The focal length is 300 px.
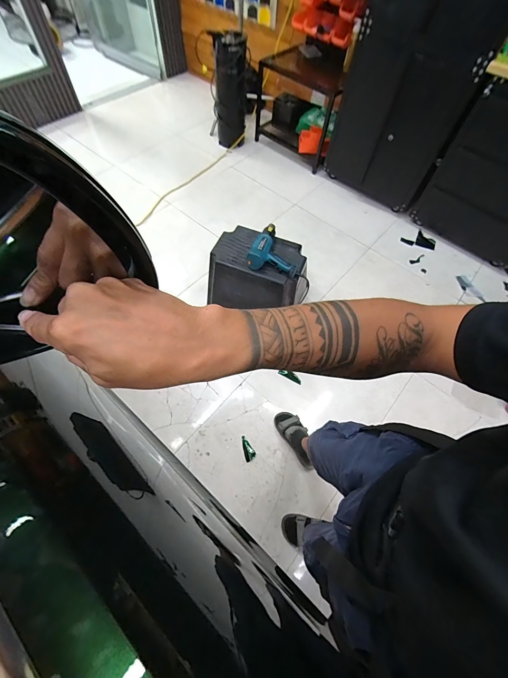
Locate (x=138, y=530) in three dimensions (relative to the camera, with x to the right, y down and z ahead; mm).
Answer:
(-141, 234, 365)

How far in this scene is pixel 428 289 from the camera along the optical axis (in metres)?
1.770

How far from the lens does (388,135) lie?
1824 millimetres

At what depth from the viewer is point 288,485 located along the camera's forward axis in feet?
3.952

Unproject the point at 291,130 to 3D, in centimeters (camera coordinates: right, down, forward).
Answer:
(29.9, -165.3, 235.9)

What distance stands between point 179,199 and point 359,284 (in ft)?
4.234

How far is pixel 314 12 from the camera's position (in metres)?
1.879

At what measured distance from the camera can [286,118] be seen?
235.4 centimetres

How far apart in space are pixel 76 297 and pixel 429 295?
197.5 cm

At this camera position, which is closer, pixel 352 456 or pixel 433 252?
pixel 352 456

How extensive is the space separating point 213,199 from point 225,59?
848mm

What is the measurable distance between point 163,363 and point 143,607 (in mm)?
276

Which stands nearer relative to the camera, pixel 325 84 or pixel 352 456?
pixel 352 456

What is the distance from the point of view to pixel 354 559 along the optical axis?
0.384 meters

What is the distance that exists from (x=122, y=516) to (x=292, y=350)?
31.9 cm

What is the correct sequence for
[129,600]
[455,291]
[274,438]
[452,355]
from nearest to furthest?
[452,355], [129,600], [274,438], [455,291]

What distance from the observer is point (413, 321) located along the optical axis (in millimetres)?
257

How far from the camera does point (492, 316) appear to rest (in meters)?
0.237

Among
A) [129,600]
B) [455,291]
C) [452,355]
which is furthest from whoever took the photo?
[455,291]

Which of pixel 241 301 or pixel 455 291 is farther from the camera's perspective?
pixel 455 291

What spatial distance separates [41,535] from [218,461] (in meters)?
0.999

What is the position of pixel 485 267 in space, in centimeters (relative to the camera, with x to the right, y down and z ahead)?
(141.7, -44.0, 182.0)

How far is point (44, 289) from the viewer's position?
219 mm
